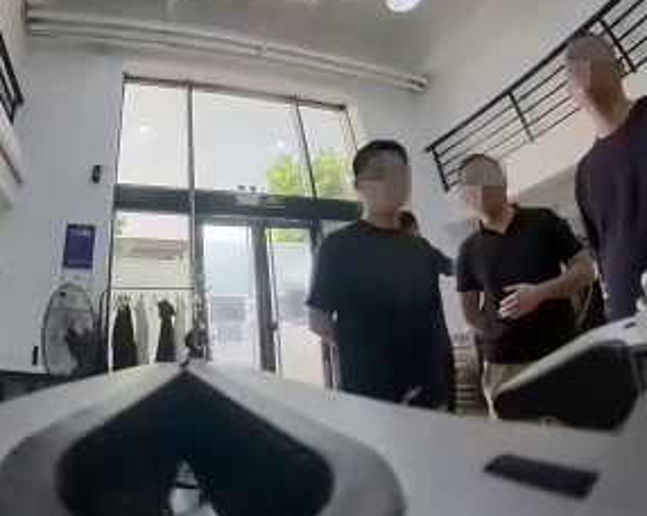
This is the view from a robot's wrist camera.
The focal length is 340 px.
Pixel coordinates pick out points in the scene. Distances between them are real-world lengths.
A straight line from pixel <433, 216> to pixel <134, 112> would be fifteen feet long.
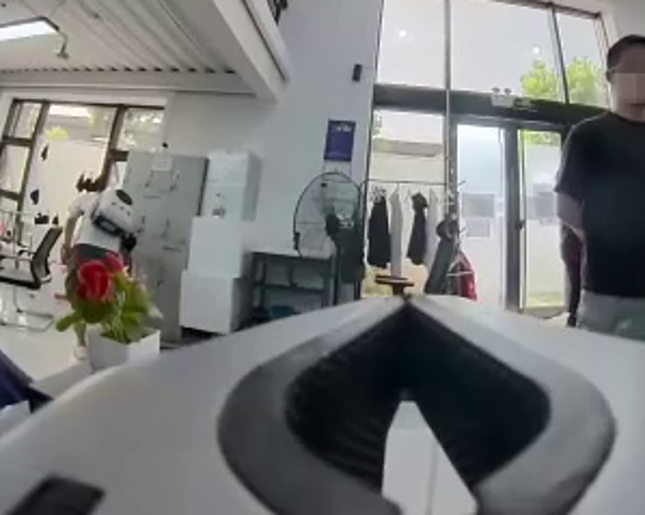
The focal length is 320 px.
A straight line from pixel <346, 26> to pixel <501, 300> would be twelve feet long.
